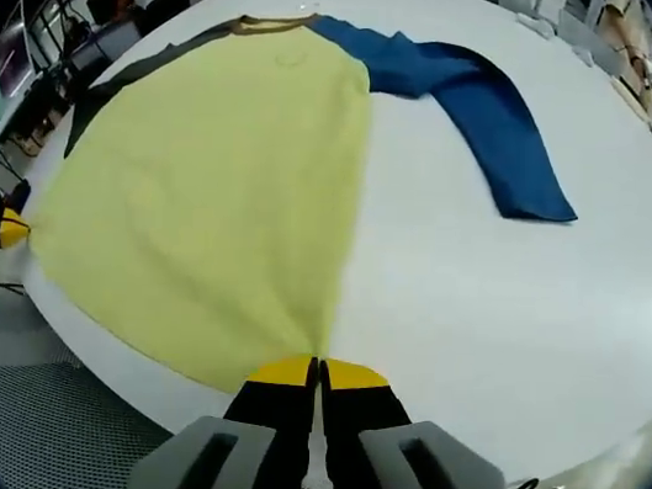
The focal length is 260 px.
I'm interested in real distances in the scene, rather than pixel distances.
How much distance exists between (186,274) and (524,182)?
0.806 ft

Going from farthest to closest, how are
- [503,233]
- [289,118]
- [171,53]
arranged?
[171,53], [289,118], [503,233]

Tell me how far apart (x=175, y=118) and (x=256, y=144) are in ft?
0.35

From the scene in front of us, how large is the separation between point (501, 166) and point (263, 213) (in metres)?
0.18

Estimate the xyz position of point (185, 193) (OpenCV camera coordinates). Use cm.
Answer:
(-9.8, -3.5, 16.2)

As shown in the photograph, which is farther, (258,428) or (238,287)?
(238,287)

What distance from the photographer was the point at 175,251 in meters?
0.14

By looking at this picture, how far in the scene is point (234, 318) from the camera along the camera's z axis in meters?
0.13

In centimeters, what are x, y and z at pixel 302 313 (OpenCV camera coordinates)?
(-1.2, 3.5, 12.9)

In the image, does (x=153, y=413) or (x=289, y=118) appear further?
(x=289, y=118)

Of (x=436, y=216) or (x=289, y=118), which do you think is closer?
(x=436, y=216)

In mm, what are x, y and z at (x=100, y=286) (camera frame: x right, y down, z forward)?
(-166, 32, 137)

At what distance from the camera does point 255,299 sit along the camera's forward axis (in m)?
0.13

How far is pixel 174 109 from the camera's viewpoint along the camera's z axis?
20.7cm

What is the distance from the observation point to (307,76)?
8.14 inches

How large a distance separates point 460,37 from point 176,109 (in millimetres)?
411

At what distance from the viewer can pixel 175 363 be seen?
0.12 m

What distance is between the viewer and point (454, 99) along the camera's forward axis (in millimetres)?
192

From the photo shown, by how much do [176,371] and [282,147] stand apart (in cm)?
16.1

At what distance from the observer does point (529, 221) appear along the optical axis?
0.14 m

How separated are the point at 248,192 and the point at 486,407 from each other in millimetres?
194

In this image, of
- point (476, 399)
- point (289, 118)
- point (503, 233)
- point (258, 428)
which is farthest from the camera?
point (289, 118)

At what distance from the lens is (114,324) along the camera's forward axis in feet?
0.42
